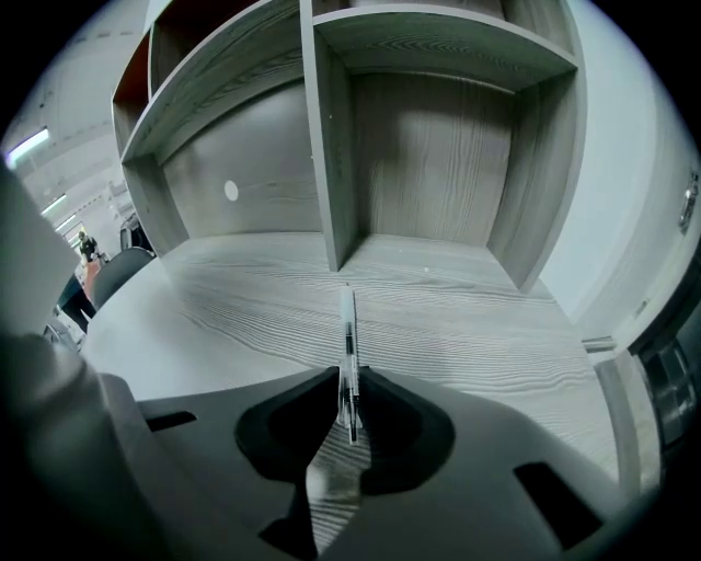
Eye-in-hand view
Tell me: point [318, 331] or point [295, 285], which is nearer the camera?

point [318, 331]

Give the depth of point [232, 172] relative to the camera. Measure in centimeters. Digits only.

27.9

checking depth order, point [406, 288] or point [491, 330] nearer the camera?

point [491, 330]

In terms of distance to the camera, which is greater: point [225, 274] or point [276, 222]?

point [276, 222]

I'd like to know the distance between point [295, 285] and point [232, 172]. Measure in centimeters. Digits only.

32.7

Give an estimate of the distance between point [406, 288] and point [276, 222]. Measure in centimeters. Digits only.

31.2

